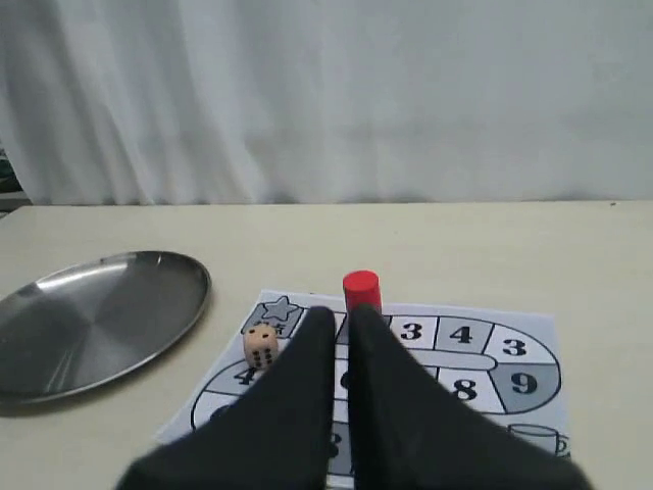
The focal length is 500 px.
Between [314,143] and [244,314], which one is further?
[314,143]

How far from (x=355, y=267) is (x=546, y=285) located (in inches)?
7.95

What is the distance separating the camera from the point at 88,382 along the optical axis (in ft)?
1.525

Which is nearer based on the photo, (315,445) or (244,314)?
(315,445)

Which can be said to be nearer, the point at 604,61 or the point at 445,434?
the point at 445,434

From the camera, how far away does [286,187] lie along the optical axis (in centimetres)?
77.6

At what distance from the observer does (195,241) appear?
70.3 centimetres

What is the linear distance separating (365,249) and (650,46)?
15.29 inches

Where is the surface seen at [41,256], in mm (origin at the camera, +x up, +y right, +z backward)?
(-45, -404, -723)

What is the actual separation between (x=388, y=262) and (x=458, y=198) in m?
0.186

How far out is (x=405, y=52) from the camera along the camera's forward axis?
0.633 m

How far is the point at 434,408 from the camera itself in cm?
7.2

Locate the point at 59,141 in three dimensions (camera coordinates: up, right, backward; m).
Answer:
(0.139, -0.441, -0.842)

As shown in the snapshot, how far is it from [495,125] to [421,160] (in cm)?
10.5

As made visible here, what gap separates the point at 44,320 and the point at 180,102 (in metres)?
0.356

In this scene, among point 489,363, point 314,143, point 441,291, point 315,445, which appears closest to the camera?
point 315,445

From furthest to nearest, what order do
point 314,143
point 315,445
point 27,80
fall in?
1. point 27,80
2. point 314,143
3. point 315,445

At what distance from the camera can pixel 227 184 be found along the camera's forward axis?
0.800 meters

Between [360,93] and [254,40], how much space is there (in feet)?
0.522

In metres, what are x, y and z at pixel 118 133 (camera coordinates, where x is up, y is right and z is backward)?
(0.146, -0.328, -0.804)

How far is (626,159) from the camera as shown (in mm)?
625

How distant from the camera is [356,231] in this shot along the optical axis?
666 mm

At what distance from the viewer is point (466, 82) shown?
630 mm
